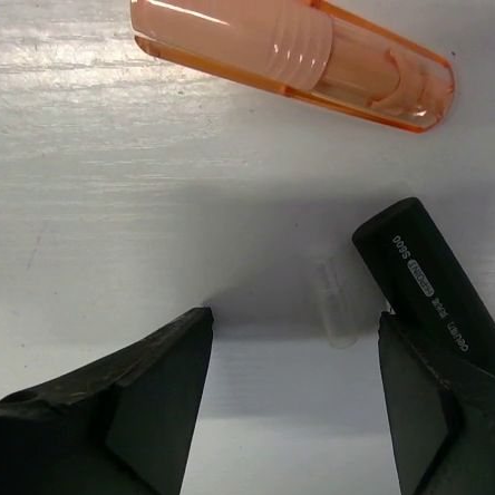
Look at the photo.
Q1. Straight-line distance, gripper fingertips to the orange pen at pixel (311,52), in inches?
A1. 3.2 inches

